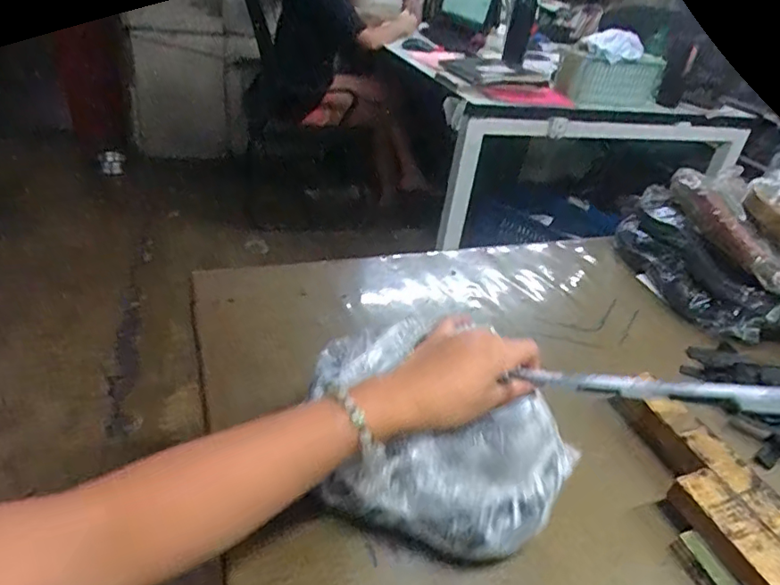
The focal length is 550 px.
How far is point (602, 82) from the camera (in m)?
1.581
